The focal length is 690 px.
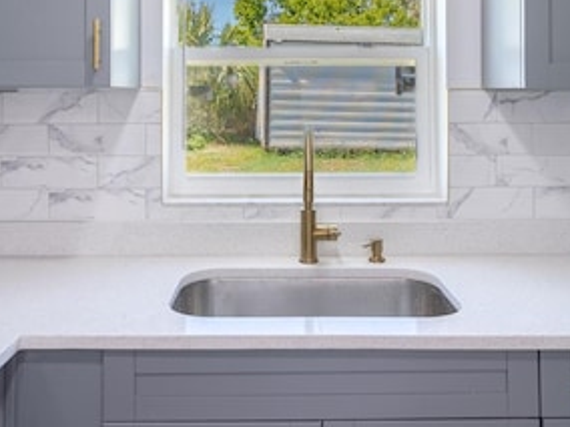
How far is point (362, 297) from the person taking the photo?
210 cm

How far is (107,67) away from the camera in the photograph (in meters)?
1.76

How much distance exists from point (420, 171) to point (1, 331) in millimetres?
1397

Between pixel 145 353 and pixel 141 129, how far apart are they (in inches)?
33.5

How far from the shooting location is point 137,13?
202cm

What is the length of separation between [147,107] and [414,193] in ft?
2.98

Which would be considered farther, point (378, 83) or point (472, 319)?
point (378, 83)

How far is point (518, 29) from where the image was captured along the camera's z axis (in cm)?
188

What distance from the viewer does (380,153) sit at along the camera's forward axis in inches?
90.3

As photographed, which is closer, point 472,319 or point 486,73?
point 472,319

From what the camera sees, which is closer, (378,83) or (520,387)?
(520,387)

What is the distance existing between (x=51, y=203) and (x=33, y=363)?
29.9 inches

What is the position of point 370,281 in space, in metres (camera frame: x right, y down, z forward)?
(0.25, 0.19, 2.10)

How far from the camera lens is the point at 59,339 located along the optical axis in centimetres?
147

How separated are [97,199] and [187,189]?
11.5 inches

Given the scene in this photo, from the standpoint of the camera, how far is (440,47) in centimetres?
221

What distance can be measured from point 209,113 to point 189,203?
0.31 metres

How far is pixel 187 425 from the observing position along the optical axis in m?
1.52

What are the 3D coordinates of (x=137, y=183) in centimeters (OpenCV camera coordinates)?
(-47, -10, 214)

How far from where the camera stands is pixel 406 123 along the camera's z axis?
2.29 m

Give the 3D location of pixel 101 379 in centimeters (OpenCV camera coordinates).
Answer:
(-40, 35, 150)
